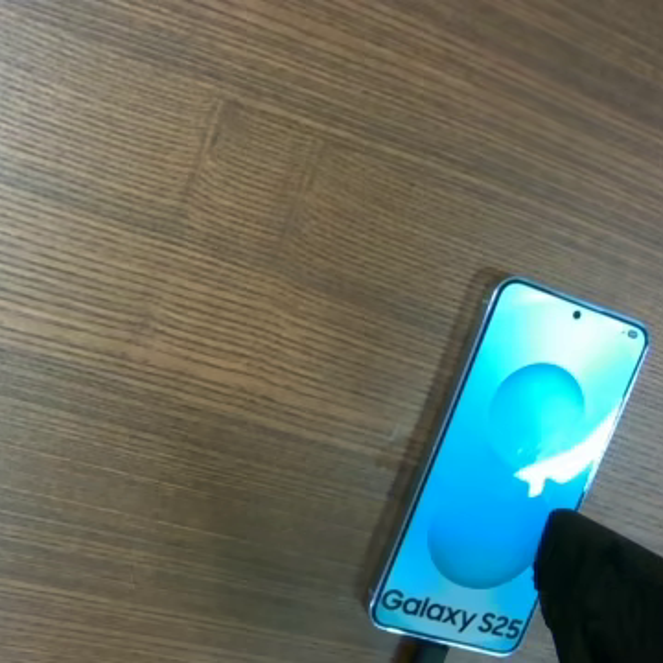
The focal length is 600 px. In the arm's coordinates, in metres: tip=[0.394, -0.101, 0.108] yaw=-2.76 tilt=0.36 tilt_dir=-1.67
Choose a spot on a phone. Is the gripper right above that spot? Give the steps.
Phone: pixel (551, 369)
Spot straight below the gripper: (187, 380)
Error right in the picture ≈ 0.142 m
Error up in the picture ≈ 0.001 m
Picture right, in the arm's axes = (cos(yaw), sin(yaw)) = (cos(-2.76), sin(-2.76)) = (-0.928, -0.372)
Picture up, in the arm's axes = (-sin(yaw), cos(yaw)) = (0.372, -0.928)
Move = error right × picture right + error up × picture up = 0.142 × (-0.928, -0.372) + 0.001 × (0.372, -0.928) = (-0.131, -0.054) m
Goal = tip + move = (0.394, -0.101) + (-0.131, -0.054) = (0.263, -0.155) m
Length of the move = √((-0.131)² + (-0.054)²) = 0.142 m
Lined up (within 0.02 m)? 0.142 ≥ 0.02, so no
